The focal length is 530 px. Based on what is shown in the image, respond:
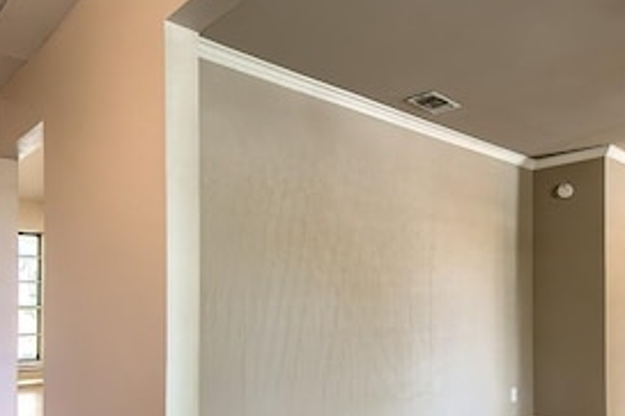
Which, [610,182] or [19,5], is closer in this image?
[19,5]

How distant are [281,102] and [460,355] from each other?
2447 mm

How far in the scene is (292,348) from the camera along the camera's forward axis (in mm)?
3054

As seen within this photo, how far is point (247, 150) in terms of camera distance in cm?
303

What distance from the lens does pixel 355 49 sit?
2885 mm

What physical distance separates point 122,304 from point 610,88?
304 centimetres

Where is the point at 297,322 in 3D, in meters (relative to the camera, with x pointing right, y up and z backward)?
(-0.09, -0.70, -3.10)

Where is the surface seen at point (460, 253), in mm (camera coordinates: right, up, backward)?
(1212, -409, -4309)

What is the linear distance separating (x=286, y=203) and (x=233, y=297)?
2.13 ft

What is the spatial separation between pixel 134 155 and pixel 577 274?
13.3 ft

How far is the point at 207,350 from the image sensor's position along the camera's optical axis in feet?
8.91

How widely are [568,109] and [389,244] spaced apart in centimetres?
150

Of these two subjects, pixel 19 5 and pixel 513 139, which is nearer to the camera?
pixel 19 5

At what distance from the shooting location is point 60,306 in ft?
8.41

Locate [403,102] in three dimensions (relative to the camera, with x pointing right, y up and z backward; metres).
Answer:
(0.61, 0.66, -3.65)

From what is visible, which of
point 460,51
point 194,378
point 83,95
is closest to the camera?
point 194,378

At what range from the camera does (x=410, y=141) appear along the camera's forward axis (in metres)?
3.99

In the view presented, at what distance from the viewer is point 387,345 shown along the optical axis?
359 cm

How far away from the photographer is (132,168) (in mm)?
1997

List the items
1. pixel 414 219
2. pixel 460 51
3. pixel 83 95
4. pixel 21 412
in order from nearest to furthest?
pixel 83 95, pixel 460 51, pixel 414 219, pixel 21 412

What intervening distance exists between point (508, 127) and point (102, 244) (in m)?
3.14

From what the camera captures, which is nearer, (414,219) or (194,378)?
(194,378)

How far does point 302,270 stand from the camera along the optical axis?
10.4 feet
